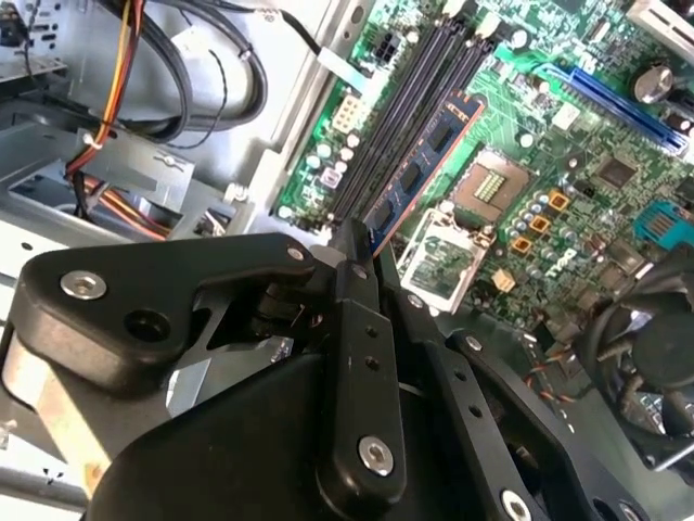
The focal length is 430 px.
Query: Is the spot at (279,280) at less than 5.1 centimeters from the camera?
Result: No.
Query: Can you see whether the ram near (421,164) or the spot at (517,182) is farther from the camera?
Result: spot at (517,182)
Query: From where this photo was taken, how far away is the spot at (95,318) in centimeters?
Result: 6.5
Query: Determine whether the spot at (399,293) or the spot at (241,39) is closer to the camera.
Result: spot at (399,293)
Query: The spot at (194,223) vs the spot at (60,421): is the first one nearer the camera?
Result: No.
